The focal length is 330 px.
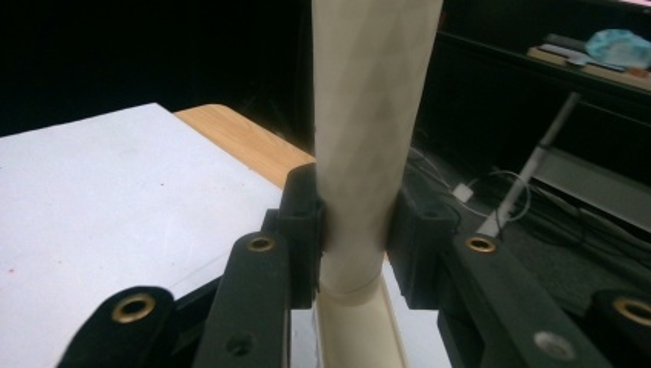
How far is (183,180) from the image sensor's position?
33.2 centimetres

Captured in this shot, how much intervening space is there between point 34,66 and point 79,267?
2.965 ft

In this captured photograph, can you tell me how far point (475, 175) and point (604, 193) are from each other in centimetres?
50.1

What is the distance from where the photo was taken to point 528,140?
4.435 feet

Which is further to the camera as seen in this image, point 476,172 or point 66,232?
point 476,172

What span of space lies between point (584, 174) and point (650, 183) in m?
0.181

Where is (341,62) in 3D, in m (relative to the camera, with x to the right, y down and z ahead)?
(0.003, -0.023, 0.064)

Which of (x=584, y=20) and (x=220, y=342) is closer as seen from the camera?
(x=220, y=342)

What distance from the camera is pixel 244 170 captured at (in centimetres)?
35.9

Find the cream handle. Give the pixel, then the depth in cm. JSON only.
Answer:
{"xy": [367, 131], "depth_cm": 7.1}

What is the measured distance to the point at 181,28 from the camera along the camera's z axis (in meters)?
1.104

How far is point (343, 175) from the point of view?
79 millimetres

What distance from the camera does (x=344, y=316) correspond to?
4.26 inches

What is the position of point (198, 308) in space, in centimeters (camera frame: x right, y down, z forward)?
(-2.6, 2.6, 6.8)

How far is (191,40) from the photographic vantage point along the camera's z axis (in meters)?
1.148

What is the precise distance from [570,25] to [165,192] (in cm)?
161.0

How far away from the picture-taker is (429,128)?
1.822m

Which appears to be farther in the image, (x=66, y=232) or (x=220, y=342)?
(x=66, y=232)
